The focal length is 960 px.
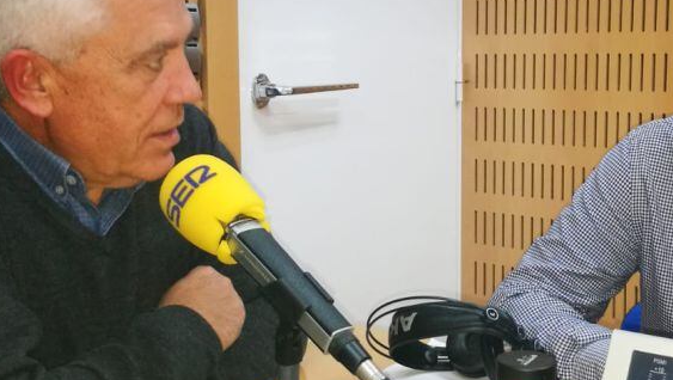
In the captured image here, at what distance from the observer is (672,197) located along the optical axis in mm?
1967

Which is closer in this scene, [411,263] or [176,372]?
[176,372]

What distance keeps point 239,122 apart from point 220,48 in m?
0.24

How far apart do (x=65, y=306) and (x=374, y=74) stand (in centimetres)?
206

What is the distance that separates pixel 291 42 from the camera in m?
3.15

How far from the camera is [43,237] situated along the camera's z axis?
1.59 meters

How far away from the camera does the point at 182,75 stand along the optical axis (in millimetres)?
1615

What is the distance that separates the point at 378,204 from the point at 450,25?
797 millimetres

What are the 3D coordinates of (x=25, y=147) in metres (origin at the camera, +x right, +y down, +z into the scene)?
(-0.50, -0.07, 1.61)

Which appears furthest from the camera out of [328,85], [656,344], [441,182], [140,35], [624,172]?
[441,182]

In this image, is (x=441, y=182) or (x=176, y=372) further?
(x=441, y=182)

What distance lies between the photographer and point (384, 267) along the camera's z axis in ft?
12.0

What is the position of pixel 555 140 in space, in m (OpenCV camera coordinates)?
(0.84, -0.19, 3.63)

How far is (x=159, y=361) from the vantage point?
4.72 ft

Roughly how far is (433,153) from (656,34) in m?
0.99

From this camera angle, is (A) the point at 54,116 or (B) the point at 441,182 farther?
(B) the point at 441,182

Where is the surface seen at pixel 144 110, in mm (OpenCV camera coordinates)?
(-306, -128, 1579)

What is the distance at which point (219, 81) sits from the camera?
288 cm

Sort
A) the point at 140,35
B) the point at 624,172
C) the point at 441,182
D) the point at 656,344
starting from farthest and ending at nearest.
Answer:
1. the point at 441,182
2. the point at 624,172
3. the point at 140,35
4. the point at 656,344

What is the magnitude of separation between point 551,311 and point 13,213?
37.8 inches

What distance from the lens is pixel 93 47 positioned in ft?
5.03

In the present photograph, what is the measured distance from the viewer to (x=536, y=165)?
12.1 feet

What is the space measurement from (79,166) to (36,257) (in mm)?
164
